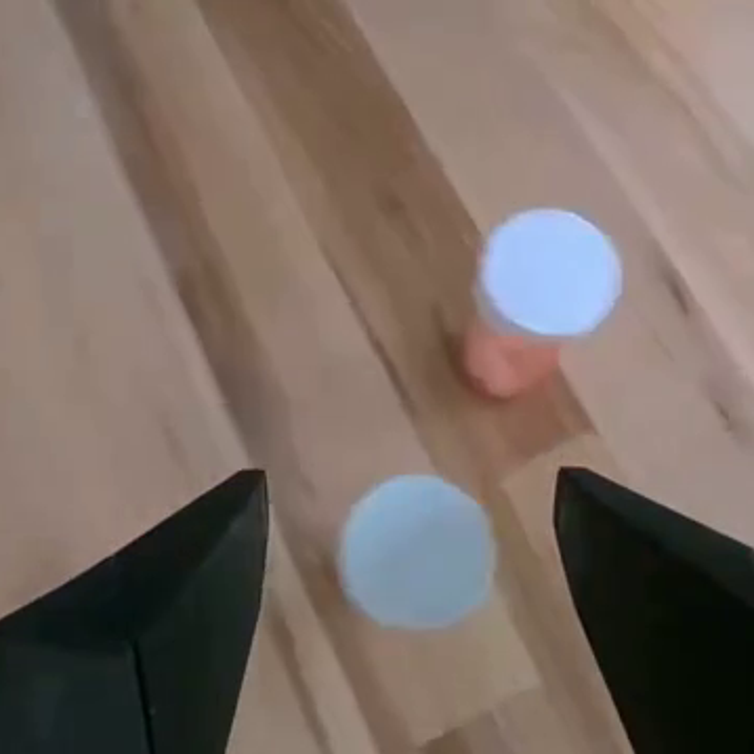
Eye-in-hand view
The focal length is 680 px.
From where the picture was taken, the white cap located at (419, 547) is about 11.5 centimeters away.
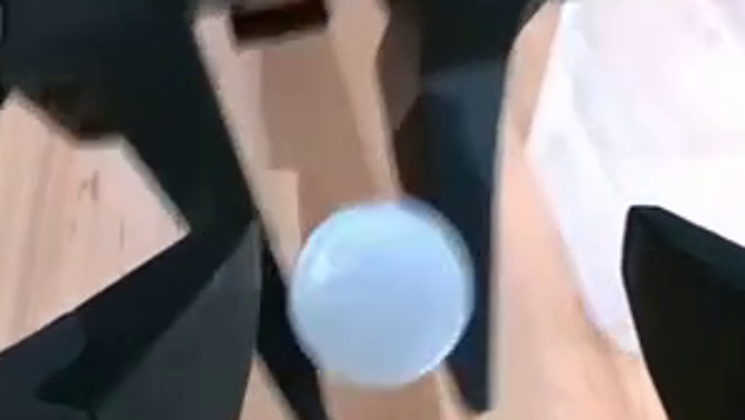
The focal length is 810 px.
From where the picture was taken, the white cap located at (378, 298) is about 12.2 centimeters away.
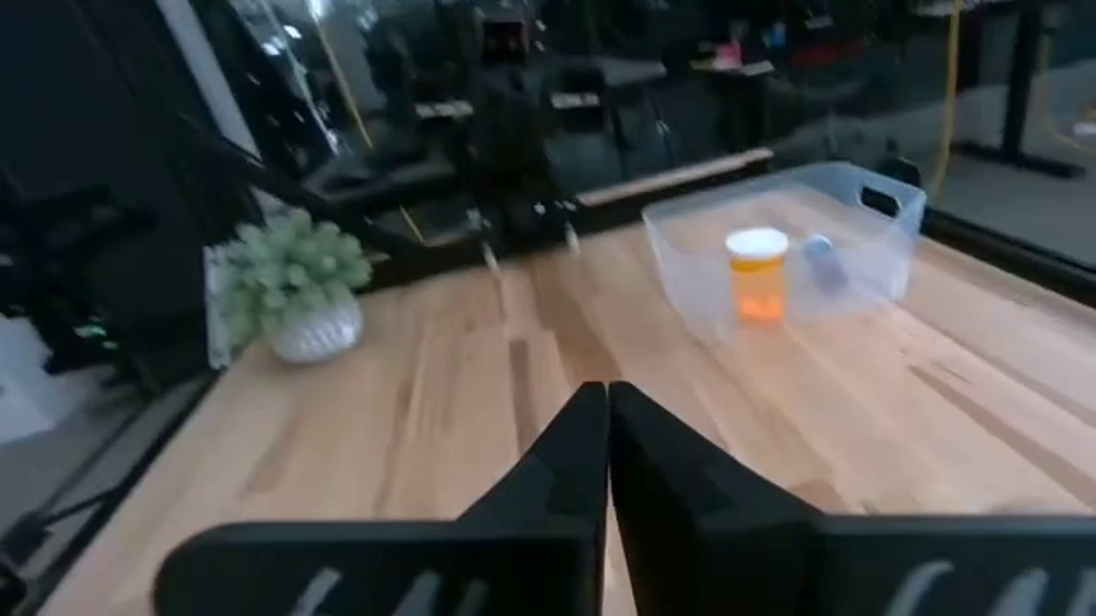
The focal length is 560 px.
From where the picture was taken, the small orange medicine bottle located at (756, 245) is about 41.6 centimeters away.
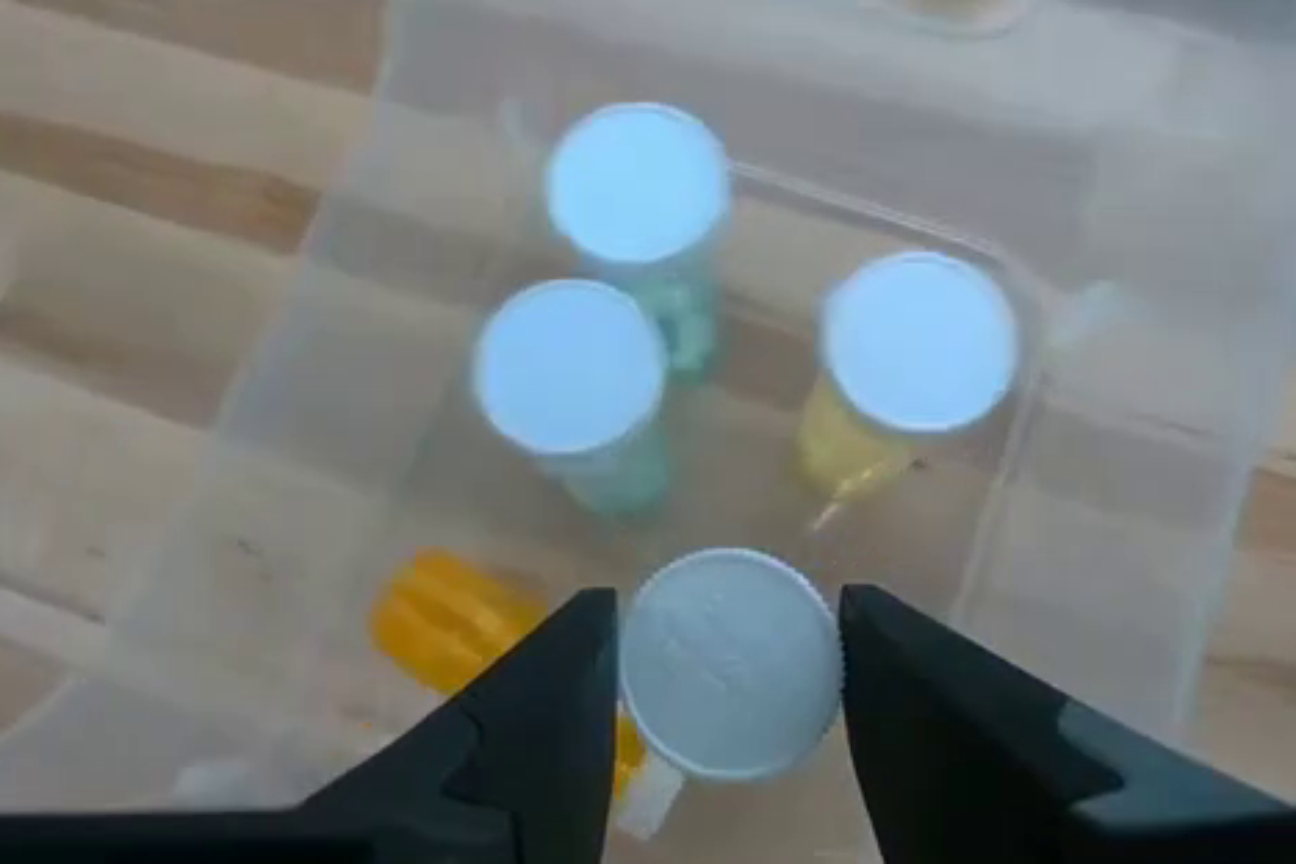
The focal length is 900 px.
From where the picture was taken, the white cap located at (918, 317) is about 12.7 centimeters away.
